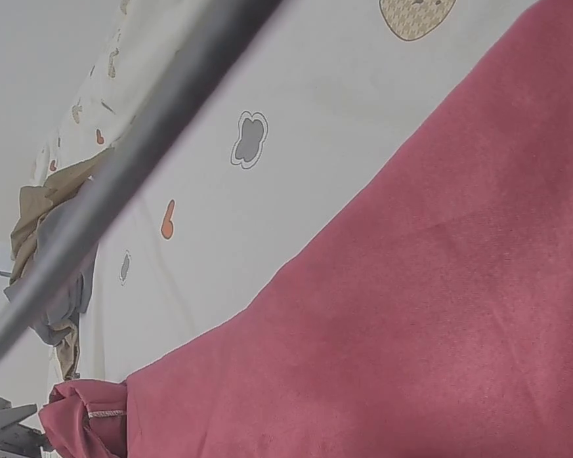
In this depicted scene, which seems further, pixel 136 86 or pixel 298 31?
pixel 136 86

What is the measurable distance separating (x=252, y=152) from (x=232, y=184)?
0.03 metres

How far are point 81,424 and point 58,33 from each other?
112.2 centimetres

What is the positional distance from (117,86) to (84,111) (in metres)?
0.33

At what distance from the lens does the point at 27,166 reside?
132.1cm

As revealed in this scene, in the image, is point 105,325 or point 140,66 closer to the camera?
point 105,325

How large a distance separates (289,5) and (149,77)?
0.38 meters

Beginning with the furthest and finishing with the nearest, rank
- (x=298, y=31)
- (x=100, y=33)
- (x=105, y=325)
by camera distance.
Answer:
1. (x=100, y=33)
2. (x=105, y=325)
3. (x=298, y=31)

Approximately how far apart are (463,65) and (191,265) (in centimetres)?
23.3

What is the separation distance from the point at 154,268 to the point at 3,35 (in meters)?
1.07

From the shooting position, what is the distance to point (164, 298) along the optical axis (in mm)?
308

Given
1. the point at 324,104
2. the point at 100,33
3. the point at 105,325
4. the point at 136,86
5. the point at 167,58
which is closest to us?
the point at 324,104

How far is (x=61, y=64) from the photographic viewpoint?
959 mm

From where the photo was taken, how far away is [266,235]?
215 mm

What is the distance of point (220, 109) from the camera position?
32.0 cm

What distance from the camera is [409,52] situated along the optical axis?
16.9 cm

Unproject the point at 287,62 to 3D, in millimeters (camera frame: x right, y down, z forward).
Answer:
(3, -124, 253)

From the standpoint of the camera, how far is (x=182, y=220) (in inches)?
12.62

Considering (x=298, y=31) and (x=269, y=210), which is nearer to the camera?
(x=269, y=210)

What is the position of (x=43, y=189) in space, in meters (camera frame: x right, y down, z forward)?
(-0.482, -0.104, 0.595)

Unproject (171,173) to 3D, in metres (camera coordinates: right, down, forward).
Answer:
(-0.127, -0.066, 0.377)

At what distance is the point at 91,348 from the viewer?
1.558 feet

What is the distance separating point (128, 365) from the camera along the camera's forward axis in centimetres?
34.2
